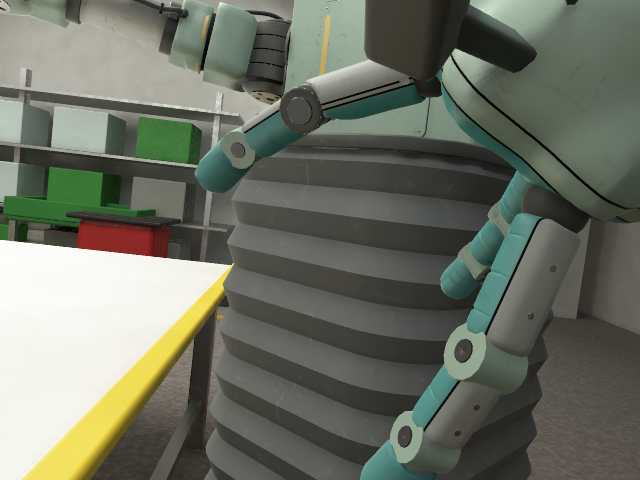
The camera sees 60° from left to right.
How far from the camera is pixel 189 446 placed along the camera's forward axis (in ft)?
7.983

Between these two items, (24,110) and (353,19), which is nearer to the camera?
(353,19)

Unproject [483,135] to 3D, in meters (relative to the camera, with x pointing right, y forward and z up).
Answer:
(0.047, 0.158, 0.030)

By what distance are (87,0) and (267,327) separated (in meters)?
0.468

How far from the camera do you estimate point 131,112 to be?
684.9 cm

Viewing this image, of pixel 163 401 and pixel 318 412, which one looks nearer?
pixel 318 412

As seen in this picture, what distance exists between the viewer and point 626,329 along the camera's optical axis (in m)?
6.926

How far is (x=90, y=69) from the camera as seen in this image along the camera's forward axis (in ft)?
22.277

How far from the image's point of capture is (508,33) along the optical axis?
13.5 centimetres

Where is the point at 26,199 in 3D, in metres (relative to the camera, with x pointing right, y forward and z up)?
(-2.819, 5.311, 0.389)

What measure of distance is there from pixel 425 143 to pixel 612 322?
25.632 feet

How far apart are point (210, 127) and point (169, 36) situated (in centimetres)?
639.0

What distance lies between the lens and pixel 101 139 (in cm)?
598.1

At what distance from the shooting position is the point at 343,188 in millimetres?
526

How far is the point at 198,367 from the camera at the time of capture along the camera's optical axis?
7.903 ft

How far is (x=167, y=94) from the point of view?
685.2 cm

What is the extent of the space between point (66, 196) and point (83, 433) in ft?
19.486

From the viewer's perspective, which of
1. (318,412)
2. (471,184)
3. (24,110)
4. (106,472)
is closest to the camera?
(471,184)

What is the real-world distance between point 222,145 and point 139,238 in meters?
5.121

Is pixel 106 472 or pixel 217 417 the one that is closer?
pixel 217 417

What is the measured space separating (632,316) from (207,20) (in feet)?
24.314

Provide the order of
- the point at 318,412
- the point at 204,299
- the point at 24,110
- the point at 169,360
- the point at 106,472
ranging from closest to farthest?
1. the point at 318,412
2. the point at 169,360
3. the point at 204,299
4. the point at 106,472
5. the point at 24,110

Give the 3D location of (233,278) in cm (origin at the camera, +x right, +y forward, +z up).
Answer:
(-9.8, 63.0, -4.4)
